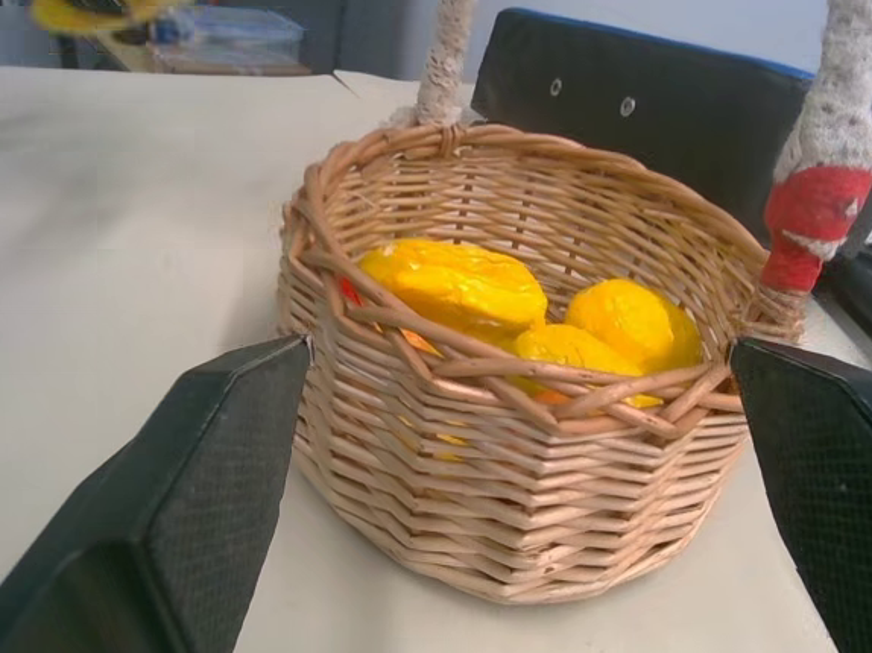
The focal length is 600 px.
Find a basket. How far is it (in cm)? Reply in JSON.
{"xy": [511, 497], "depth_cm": 15.6}
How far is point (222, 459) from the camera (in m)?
0.067
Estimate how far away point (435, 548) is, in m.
0.175
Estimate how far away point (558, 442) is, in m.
0.144
